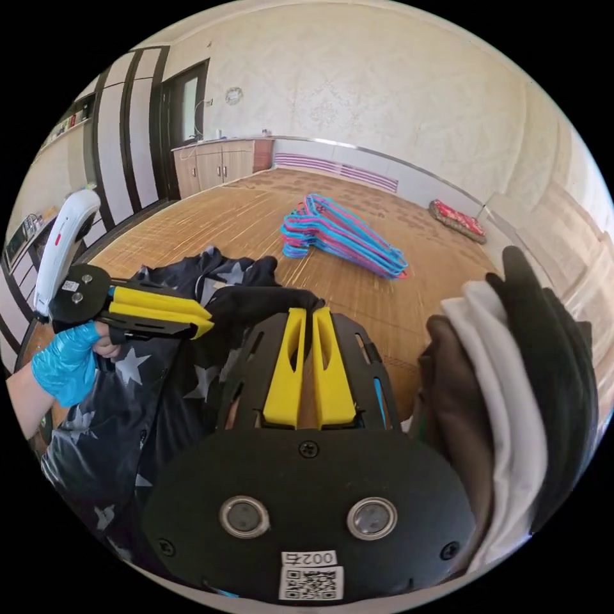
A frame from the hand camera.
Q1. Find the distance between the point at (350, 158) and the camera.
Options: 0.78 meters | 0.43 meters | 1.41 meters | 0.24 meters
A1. 1.41 meters

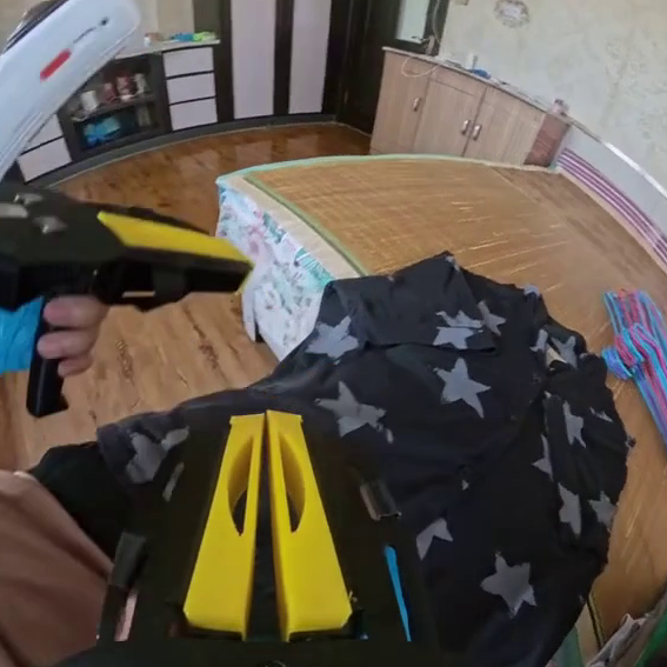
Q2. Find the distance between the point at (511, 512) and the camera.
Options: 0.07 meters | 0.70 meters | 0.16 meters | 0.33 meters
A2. 0.33 meters

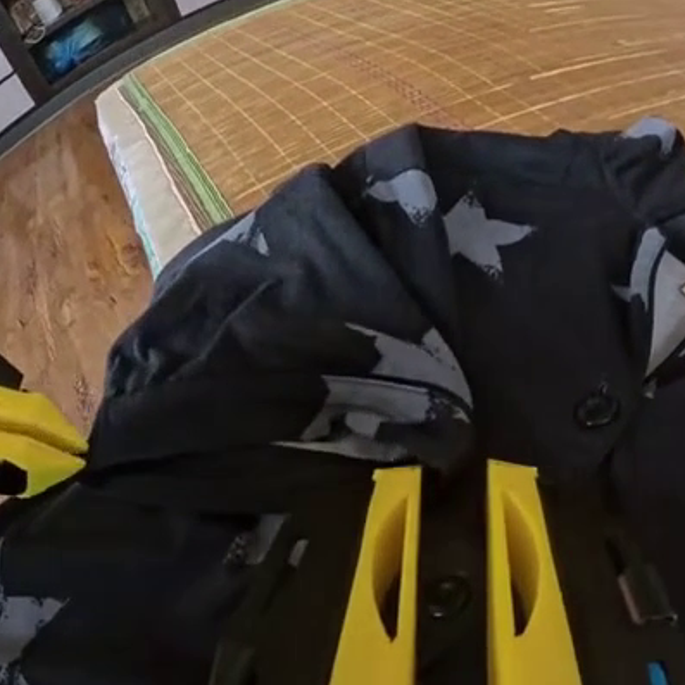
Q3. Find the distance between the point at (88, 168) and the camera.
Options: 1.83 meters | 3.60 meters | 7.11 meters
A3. 1.83 meters

